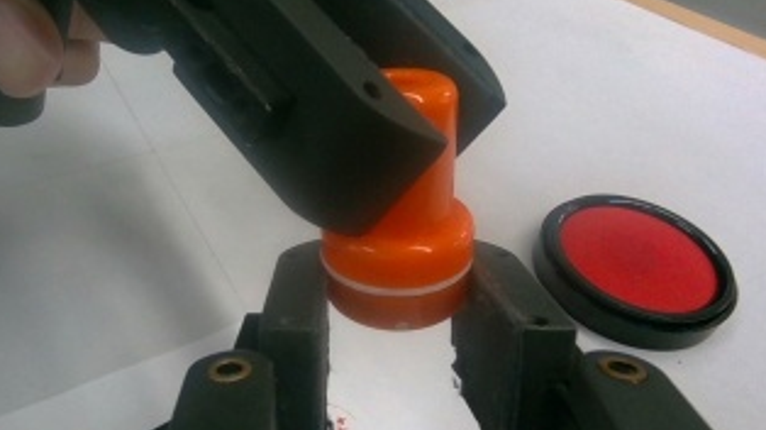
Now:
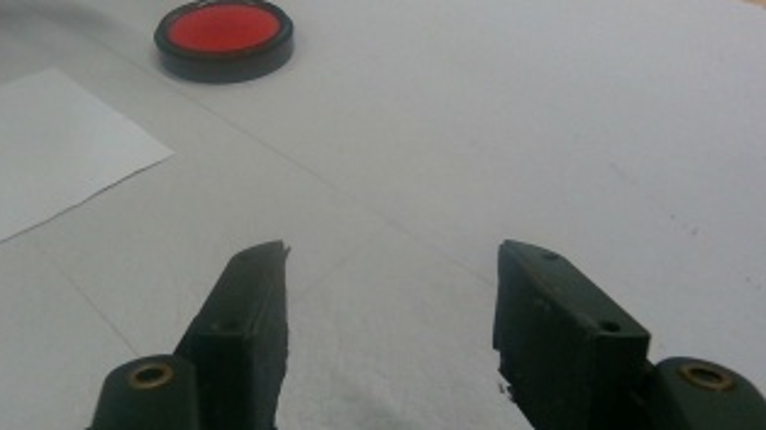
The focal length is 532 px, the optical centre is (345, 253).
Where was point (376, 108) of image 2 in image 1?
out of view
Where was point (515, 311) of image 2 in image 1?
on the gripper
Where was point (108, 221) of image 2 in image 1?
out of view
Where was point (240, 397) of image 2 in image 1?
on the gripper
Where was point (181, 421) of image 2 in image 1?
on the gripper
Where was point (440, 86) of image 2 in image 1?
out of view
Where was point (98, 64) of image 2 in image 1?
hidden
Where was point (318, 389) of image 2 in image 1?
out of view
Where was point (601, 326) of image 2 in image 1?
on the gripper
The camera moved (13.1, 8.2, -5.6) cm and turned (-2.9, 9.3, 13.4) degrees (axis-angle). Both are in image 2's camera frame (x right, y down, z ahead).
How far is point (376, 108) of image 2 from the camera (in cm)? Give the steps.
Match in image 1: out of view, so can't triangulate
Estimated depth ≈ 23.7 cm
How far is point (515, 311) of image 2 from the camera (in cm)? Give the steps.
Match in image 1: it moves with the camera, so can't triangulate
Estimated depth ≈ 8.9 cm
